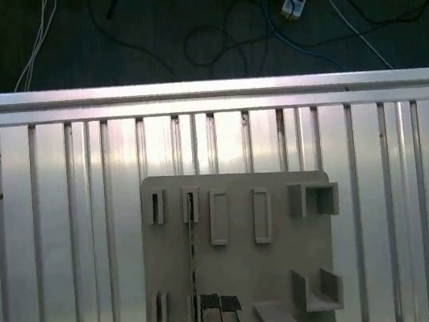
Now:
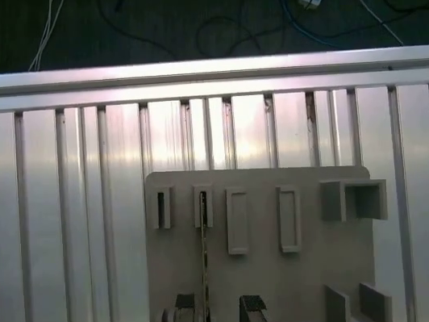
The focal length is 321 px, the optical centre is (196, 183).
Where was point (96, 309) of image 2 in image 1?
[100, 293]
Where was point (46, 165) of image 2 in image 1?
[56, 171]
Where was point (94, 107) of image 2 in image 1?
[97, 121]
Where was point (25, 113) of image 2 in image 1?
[37, 126]
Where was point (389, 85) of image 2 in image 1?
[344, 104]
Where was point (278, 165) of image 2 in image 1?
[253, 170]
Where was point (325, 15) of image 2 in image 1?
[305, 26]
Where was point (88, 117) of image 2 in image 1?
[92, 130]
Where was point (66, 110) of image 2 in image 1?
[73, 123]
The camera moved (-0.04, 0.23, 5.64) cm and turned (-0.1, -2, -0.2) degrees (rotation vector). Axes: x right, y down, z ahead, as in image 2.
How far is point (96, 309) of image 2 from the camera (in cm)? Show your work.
Match in image 1: (100, 293)
Lens distortion: small
Without the rotation = (100, 293) rotated by (0.1, 2, 0.2) degrees = (112, 291)
Parallax in y = 291 − 309 = -18 px
Pixels from centre = 291 − 183 = 108 px
Depth = (focal length × move down − pixels from centre × move ahead) / parallax = (321 × 0.23 − 108 × 5.64) / (-18) = (73.83 − 609.12) / (-18) = -535.29 / (-18) = 29.7 cm
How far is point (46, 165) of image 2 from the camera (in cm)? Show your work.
Match in image 1: (56, 171)
Lens distortion: small
Without the rotation = (56, 171) rotated by (0.1, 2, 0.2) degrees = (69, 170)
Parallax in x = 69 − 46 = 23 px
Pixels from centre = 69 − 196 = -127 px
Depth = (focal length × move right − pixels from centre × move ahead) / parallax = (321 × (-0.04) − (-127) × 5.64) / 23 = (-12.84 − (-716.28)) / 23 = 703.44 / 23 = 30.6 cm
